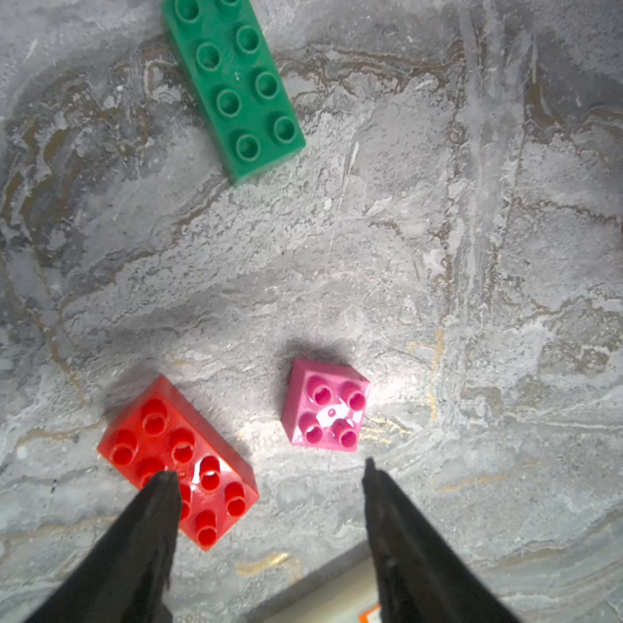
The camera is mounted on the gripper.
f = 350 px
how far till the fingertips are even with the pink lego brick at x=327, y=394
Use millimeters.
Approx. 54mm.
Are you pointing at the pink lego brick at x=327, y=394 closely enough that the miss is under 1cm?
no
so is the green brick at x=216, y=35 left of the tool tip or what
yes
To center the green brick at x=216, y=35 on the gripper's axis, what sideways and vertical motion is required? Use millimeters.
The gripper should go 21mm left and 110mm up.
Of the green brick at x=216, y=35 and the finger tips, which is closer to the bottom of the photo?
The finger tips are nearer the bottom of the photo than the green brick at x=216, y=35.
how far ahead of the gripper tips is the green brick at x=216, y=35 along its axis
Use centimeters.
The green brick at x=216, y=35 is 9.6cm ahead.
